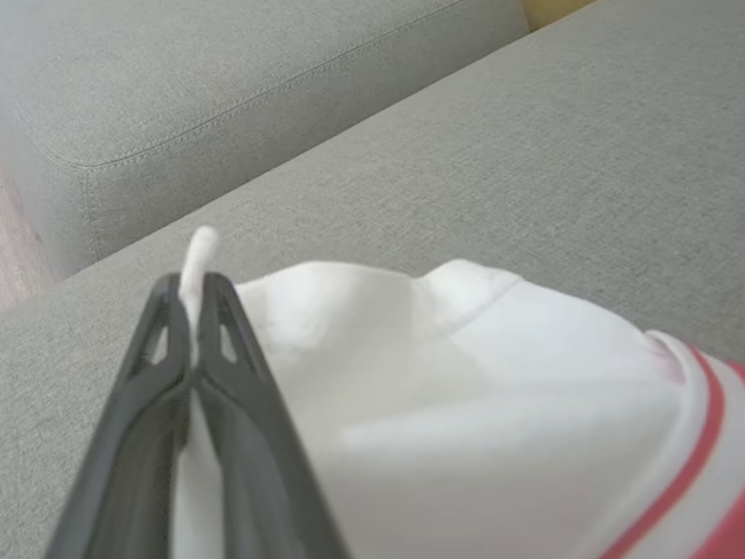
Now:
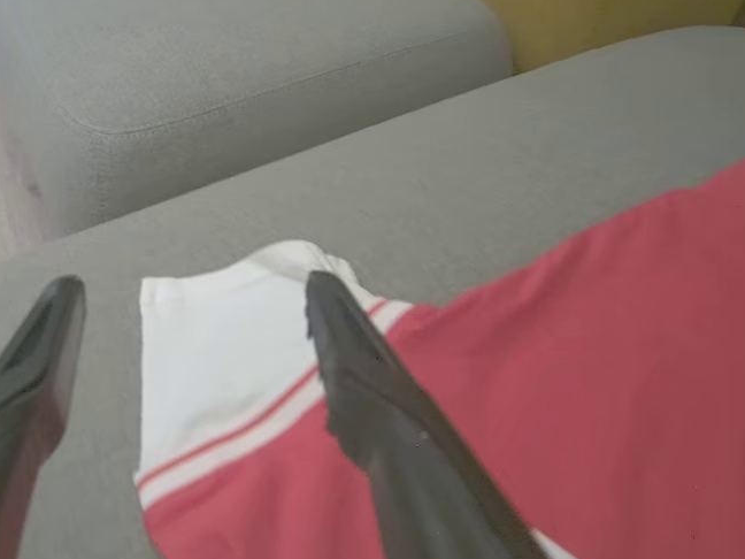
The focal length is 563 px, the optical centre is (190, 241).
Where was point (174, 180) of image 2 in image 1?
[172, 205]
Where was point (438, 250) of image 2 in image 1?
[485, 239]
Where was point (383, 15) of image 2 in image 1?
out of view
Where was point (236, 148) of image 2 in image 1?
[236, 161]
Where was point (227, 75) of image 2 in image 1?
[214, 83]
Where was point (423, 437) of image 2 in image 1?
on the gripper
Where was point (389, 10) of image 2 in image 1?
out of view
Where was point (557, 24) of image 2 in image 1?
out of view
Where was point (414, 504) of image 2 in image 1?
on the gripper
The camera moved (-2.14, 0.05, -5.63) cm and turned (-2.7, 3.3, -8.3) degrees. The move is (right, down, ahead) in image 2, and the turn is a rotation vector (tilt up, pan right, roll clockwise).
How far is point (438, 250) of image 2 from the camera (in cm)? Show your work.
In image 1: (485, 239)
Lens distortion: small
Without the rotation = (485, 239) rotated by (2.7, -3.3, 8.3) degrees = (444, 252)
Parallax in x = 444 − 438 = 6 px, too small to triangulate
Depth by eye ≈ 31.8 cm
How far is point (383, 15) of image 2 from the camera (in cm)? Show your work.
In image 1: out of view, so can't triangulate
Depth by eye ≈ 62.6 cm
